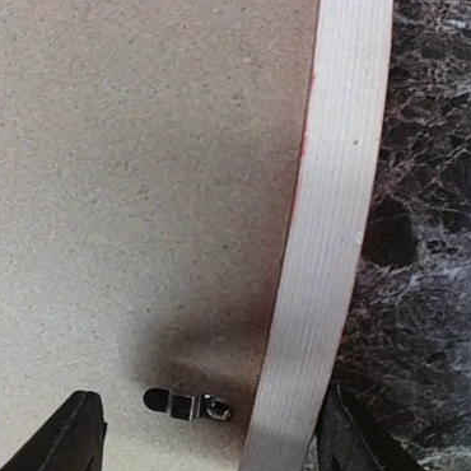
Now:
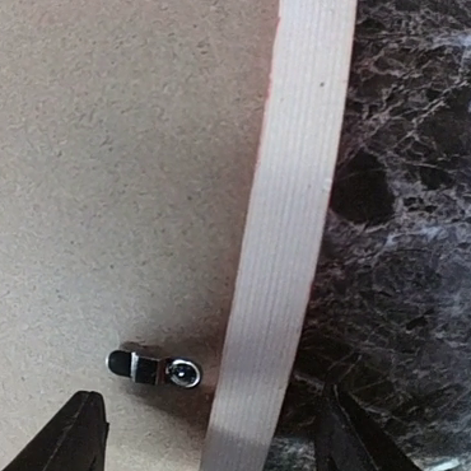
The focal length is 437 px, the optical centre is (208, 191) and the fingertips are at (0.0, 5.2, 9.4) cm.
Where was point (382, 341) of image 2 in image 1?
[404, 374]
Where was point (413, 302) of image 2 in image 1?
[433, 338]
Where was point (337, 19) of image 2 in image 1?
[371, 77]
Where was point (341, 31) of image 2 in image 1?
[375, 88]
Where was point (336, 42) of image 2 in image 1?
[370, 100]
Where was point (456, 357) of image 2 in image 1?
out of view
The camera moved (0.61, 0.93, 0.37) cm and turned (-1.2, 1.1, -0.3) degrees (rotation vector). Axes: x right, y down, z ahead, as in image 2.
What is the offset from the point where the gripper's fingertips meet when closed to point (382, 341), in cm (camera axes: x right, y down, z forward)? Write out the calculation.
Same point in image 1: (404, 374)
Lens distortion: too large to triangulate
Estimated depth: about 10.1 cm
Right of the camera: about 4.4 cm
Down from the camera: about 3.8 cm
Offset = (right, down, depth) - fingertips = (4.4, 3.8, 10.1) - (0.0, 5.2, 9.4) = (4.4, -1.4, 0.7) cm
If I closed now, would that point be between the fingertips? maybe
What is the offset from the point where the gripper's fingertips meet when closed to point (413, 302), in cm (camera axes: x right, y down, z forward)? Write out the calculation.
Same point in image 1: (433, 338)
Lens distortion: too large to triangulate
Estimated depth: about 9.9 cm
Right of the camera: about 5.1 cm
Down from the camera: about 2.8 cm
Offset = (right, down, depth) - fingertips = (5.1, 2.8, 9.9) - (0.0, 5.2, 9.4) = (5.1, -2.4, 0.5) cm
If I closed now, would that point be between the fingertips? no
